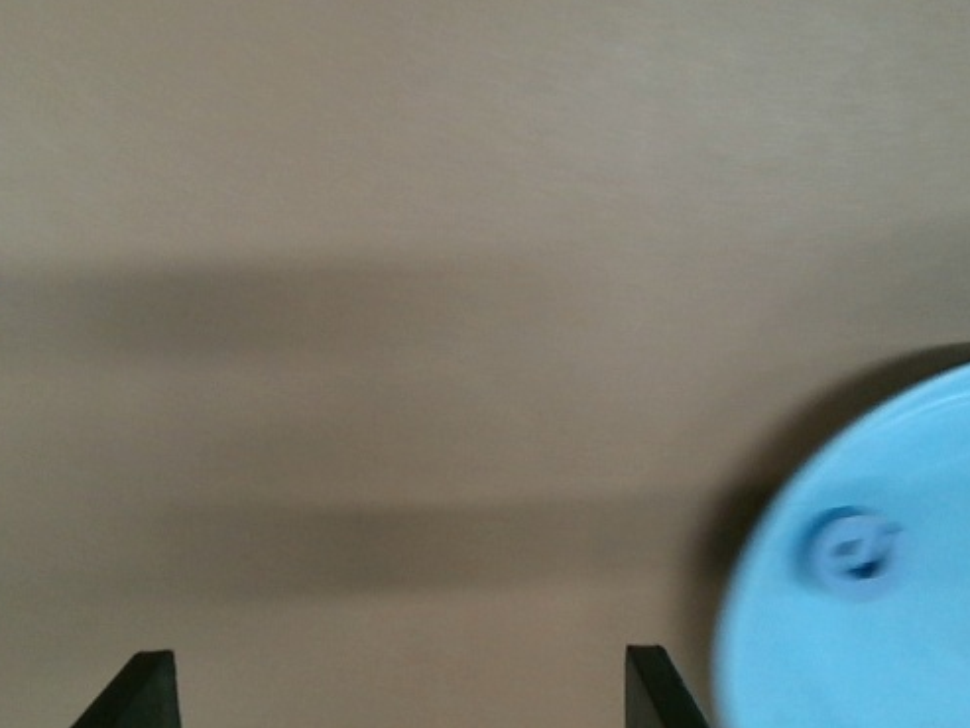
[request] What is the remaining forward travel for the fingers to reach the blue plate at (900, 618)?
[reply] about 9.4 centimetres
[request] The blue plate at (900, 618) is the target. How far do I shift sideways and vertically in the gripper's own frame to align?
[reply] right 16.8 centimetres, down 3.3 centimetres
